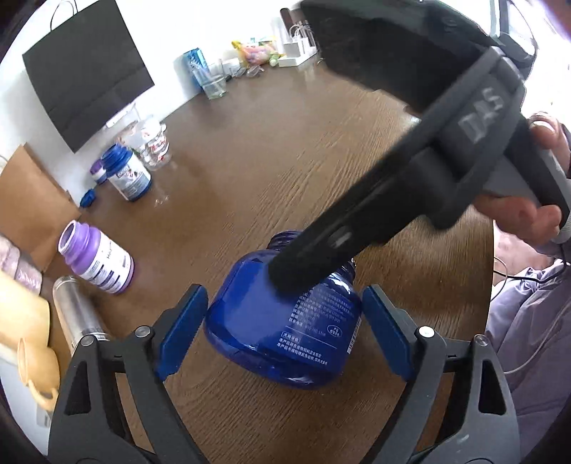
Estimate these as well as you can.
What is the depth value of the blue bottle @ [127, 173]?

I'd estimate 27.9cm.

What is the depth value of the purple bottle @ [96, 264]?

I'd estimate 17.5cm.

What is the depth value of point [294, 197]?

I'd estimate 24.4cm.

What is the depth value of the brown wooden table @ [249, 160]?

I'd estimate 30.0cm.

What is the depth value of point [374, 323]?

I'd estimate 9.6cm.

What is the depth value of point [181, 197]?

I'd estimate 28.9cm.

